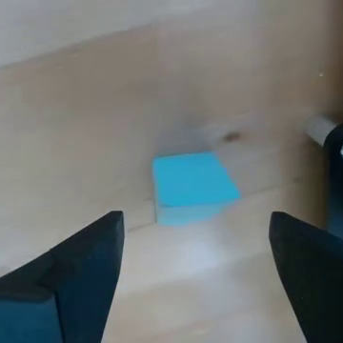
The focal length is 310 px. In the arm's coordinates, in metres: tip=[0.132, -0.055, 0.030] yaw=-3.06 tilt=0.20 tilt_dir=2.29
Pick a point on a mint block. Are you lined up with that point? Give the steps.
Mint block: pixel (192, 188)
Where the gripper would land: (190, 184)
Error right in the image ≈ 0.000 m
Error up in the image ≈ 0.001 m
Image right, in the arm's axes = (cos(yaw), sin(yaw)) = (cos(-3.06), sin(-3.06)) = (-0.997, -0.082)
Image up, in the arm's axes = (-sin(yaw), cos(yaw)) = (0.082, -0.997)
Move = error right × image right + error up × image up = 0.000 × (-0.997, -0.082) + 0.001 × (0.082, -0.997) = (0.000, -0.001) m
New position = tip + move = (0.132, -0.055) + (0.000, -0.001) = (0.132, -0.056) m
Distance to move = √(0.000² + (-0.001)²) = 0.001 m
Lined up (within 0.02 m)? 0.001 < 0.02, so yes
